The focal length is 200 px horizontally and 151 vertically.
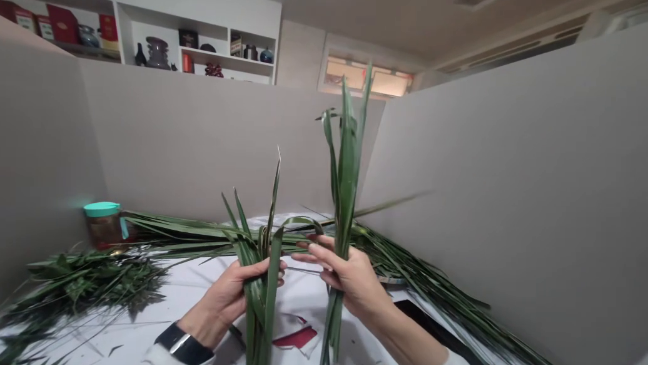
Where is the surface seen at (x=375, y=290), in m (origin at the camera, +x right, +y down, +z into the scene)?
(0.056, 0.161, 0.226)

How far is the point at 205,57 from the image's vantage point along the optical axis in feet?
5.319

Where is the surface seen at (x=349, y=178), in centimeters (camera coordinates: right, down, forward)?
(3.6, -0.7, 32.1)

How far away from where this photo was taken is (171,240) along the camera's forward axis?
1.614ft

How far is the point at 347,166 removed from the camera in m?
0.328

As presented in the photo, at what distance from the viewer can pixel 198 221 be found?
543 mm

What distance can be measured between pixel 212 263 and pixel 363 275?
412 millimetres

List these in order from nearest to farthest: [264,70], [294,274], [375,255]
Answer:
[294,274]
[375,255]
[264,70]

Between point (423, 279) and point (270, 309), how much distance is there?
0.373 m

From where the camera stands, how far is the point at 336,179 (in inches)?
12.50

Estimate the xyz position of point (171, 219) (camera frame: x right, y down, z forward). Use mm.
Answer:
(-463, 149, 517)

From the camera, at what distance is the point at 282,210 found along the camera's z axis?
0.632 meters

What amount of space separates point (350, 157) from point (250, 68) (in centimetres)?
205.1

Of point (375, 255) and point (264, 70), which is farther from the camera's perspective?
point (264, 70)

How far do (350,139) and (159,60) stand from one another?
7.114ft

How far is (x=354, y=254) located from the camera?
278mm

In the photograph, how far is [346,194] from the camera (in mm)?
307

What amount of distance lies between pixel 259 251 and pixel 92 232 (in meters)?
0.482

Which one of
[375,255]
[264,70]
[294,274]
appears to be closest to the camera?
[294,274]

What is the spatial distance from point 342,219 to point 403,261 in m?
0.335

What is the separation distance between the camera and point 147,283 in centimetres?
33.4
